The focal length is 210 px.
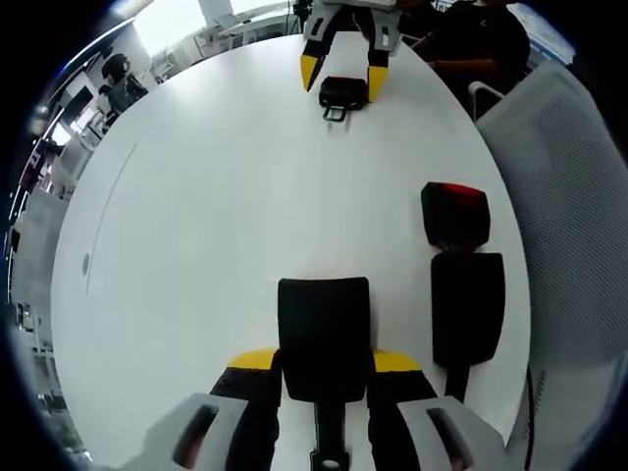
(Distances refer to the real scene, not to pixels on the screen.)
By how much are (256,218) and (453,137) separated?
229 mm

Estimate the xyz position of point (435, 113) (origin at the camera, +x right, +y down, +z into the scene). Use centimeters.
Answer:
(13.9, -17.4, 19.2)

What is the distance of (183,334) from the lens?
14.1cm

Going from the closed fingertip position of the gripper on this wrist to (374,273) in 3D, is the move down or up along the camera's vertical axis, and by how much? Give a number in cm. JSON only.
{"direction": "up", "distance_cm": 4.3}

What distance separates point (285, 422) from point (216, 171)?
24.2cm

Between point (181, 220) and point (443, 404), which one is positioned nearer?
point (443, 404)

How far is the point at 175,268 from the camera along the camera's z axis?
0.524 ft

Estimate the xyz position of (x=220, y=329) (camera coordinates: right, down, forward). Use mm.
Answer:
(-82, 62, 141)

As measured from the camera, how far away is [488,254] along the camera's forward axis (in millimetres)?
109

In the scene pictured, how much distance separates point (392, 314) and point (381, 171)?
119mm

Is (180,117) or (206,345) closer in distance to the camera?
(206,345)

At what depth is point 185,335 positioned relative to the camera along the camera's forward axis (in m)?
0.14

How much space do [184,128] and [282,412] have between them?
0.38 m

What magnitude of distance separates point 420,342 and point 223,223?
186 mm

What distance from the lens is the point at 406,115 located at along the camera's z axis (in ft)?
0.63

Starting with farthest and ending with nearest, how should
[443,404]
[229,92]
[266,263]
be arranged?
[229,92] → [266,263] → [443,404]

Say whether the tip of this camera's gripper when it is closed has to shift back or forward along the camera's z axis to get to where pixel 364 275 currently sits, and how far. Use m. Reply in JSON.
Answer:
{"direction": "forward", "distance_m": 0.029}

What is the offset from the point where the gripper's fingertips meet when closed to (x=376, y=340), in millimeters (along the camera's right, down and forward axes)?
(32, 3, 15)

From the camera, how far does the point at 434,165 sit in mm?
168

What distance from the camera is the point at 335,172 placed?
172mm

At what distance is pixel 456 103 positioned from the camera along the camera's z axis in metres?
0.20

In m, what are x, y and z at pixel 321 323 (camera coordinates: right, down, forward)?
(-0.002, 0.038, 0.104)

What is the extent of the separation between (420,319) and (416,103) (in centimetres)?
25.4

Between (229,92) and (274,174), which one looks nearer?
(274,174)

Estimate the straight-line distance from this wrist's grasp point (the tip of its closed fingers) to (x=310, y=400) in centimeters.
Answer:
3.5

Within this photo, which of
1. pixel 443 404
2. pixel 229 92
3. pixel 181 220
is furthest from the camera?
pixel 229 92

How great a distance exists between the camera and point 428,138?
0.586 ft
